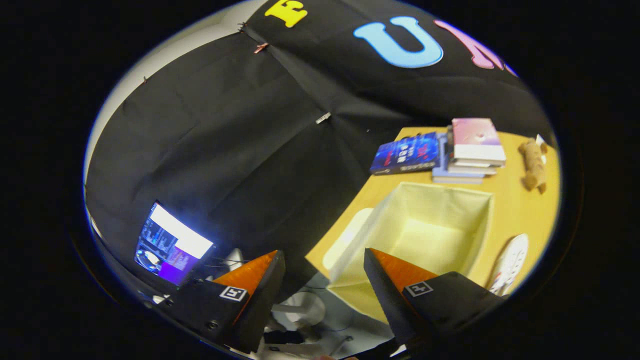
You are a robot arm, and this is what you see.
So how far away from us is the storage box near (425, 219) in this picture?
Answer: Maybe 0.348 metres.
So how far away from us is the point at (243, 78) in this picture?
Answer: Maybe 0.635 metres.
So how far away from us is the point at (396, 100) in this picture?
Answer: Maybe 0.657 metres.
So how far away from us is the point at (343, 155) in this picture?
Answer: Maybe 1.041 metres.
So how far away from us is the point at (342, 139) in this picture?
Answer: Maybe 1.026 metres.
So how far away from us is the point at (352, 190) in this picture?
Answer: Maybe 1.116 metres.
